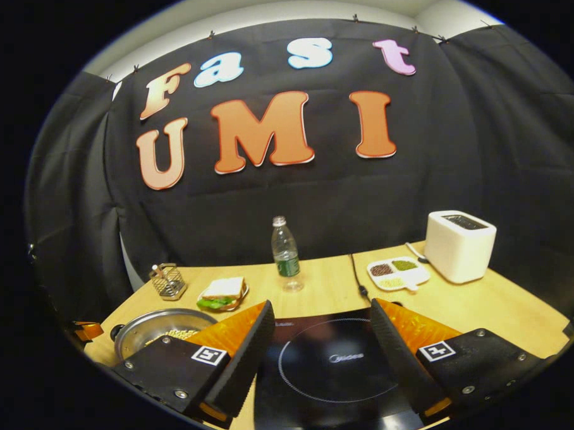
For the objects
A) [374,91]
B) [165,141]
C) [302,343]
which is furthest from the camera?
[165,141]

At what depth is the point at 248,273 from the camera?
69.1 centimetres

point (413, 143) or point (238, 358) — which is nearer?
point (238, 358)

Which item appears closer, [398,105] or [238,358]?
[238,358]

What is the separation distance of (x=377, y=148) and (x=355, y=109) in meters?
0.192

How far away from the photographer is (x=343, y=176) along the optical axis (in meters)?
0.699

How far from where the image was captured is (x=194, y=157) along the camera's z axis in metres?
0.709

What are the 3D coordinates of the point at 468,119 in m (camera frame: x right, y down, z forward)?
(0.825, -0.530, 0.545)

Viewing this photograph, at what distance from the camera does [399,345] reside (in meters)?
0.067

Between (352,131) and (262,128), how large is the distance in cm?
32.6

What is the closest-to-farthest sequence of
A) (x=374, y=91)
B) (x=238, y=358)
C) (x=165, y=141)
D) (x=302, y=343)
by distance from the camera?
(x=238, y=358) < (x=302, y=343) < (x=374, y=91) < (x=165, y=141)

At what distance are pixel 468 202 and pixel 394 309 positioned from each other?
94.9cm

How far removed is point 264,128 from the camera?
66.7 centimetres

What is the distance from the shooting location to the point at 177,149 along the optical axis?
705mm

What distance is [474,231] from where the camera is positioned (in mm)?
297

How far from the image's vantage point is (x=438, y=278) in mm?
393

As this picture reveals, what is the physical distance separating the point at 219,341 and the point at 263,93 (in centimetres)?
81.0

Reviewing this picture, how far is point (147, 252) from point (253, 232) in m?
0.625

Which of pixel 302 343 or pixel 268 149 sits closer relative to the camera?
pixel 302 343

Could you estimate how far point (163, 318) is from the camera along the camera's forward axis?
346 mm

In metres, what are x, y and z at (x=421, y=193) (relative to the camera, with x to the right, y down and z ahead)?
(0.540, -0.103, 0.687)

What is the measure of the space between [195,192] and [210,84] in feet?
1.711

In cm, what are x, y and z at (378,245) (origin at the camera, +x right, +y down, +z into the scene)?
(37.0, 14.5, 75.9)
